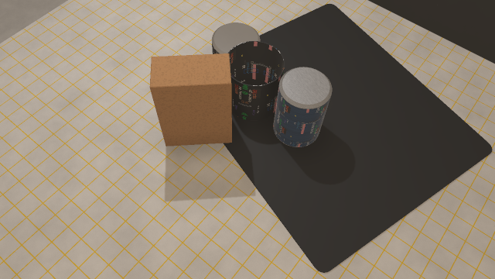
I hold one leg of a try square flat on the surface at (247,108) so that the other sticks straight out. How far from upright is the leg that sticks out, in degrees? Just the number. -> 89
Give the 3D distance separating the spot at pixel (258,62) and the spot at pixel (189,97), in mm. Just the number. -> 181
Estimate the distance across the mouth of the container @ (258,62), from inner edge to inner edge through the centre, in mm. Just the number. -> 87
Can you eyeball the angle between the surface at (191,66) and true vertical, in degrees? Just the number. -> 90
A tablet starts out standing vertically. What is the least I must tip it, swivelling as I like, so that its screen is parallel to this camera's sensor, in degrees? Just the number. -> 58
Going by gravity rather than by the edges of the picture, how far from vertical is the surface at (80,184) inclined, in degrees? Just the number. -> 90
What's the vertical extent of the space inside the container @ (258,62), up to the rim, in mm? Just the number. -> 88
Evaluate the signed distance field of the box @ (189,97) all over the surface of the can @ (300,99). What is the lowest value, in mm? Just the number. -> 67
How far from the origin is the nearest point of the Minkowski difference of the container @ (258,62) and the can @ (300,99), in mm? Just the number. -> 8
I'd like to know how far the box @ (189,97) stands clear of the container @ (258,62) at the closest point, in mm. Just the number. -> 5
